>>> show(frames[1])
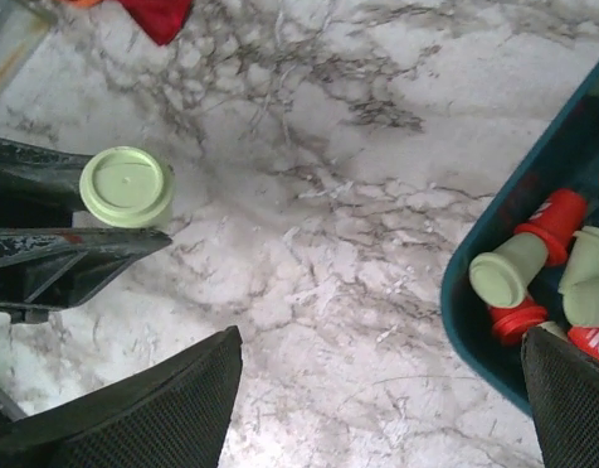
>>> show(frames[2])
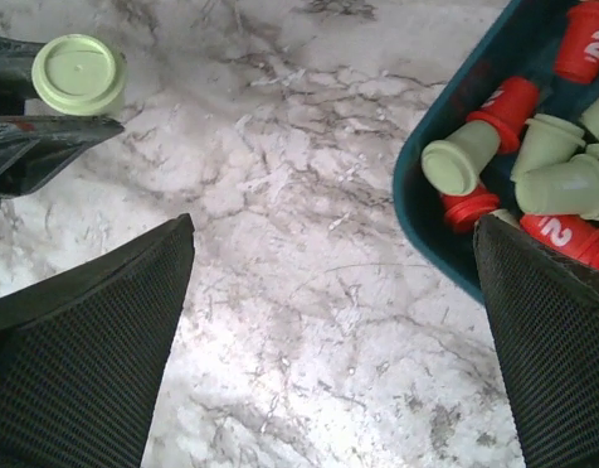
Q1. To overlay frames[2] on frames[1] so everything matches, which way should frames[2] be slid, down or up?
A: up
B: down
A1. B: down

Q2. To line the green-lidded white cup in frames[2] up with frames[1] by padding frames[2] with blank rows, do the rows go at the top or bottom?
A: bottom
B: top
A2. B: top

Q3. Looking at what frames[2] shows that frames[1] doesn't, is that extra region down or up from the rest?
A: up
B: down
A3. B: down

